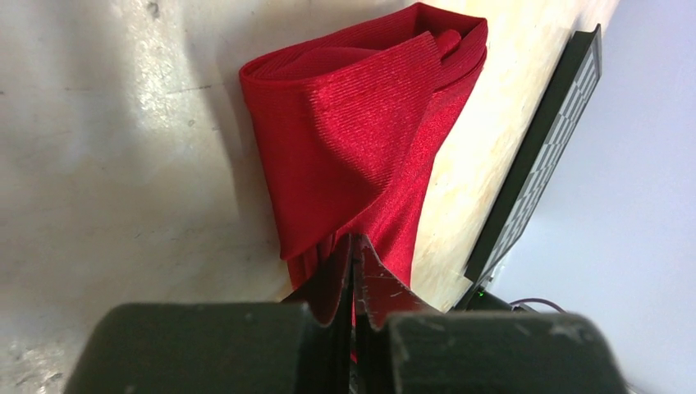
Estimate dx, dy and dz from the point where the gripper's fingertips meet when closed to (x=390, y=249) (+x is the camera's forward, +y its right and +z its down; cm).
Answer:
(2.0, 1.7, 0.6)

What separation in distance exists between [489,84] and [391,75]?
16.2cm

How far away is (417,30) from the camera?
11.3 centimetres

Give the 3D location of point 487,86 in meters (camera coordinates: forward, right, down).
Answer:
(0.222, 0.084, -0.069)

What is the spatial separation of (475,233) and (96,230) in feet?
1.294

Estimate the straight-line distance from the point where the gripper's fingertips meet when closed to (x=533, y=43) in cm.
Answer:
22.0

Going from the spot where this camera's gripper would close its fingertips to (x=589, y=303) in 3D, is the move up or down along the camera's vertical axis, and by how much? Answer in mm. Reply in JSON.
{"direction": "down", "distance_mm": 215}

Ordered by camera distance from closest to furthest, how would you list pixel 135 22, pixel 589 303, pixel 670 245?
pixel 135 22 → pixel 670 245 → pixel 589 303

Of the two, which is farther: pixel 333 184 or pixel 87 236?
pixel 333 184

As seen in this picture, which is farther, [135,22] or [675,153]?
[675,153]

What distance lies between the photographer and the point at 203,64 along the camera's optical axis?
7.4 cm

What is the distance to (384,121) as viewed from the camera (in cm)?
9.2

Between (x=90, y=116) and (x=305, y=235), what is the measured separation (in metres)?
0.062

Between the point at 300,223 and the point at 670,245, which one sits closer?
the point at 300,223

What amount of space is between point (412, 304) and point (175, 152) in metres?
0.063

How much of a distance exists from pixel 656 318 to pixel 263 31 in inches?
35.99

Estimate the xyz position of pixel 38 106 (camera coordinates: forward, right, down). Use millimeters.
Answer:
(56, -50, -14)

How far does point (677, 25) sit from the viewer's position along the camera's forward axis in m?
0.544

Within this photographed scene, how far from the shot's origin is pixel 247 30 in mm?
78

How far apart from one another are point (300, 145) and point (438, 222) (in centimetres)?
20.2

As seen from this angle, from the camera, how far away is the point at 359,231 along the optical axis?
140 mm

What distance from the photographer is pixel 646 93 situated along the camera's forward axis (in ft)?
1.936

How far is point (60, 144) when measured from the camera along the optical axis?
60mm

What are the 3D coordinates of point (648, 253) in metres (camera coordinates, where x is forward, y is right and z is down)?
(0.669, 0.563, 0.107)

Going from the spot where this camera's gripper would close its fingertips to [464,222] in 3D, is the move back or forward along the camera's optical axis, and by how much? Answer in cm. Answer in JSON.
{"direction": "forward", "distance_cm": 19.3}

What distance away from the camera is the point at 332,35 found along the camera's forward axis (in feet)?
0.315

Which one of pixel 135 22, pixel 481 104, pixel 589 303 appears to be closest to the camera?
pixel 135 22
